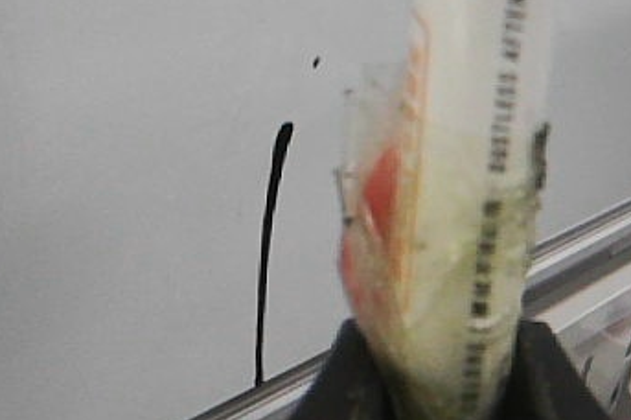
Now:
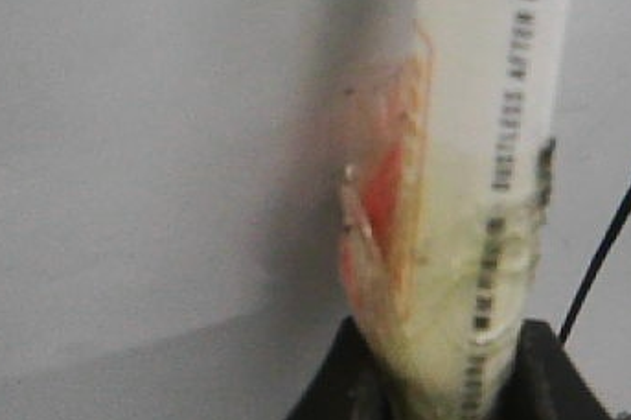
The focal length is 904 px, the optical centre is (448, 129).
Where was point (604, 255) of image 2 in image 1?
[273, 220]
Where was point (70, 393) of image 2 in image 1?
out of view
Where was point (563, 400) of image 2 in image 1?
on the gripper
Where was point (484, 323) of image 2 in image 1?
moved
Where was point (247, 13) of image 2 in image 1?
out of view
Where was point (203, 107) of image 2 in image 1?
out of view
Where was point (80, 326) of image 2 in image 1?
out of view
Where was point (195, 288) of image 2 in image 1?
out of view
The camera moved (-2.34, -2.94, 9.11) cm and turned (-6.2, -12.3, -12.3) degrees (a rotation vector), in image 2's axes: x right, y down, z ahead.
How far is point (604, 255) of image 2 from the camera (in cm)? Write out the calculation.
Same point in image 1: (273, 220)
Lens distortion: small
Corrected for the turn = (273, 220) rotated by (6.2, 12.3, 12.3) degrees = (464, 104)
Disparity in y = 104 − 255 = -151 px
Pixels from centre = 104 − 129 = -25 px
Depth = (focal length × move down − pixels from centre × move ahead) / disparity = (904 × (-2.94) − (-25) × 9.11) / (-151) = (-2657.76 − (-227.75)) / (-151) = -2430.01 / (-151) = 16.1 cm
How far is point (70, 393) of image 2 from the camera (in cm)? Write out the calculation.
Same point in image 1: out of view, so can't triangulate
Depth ≈ 12.6 cm
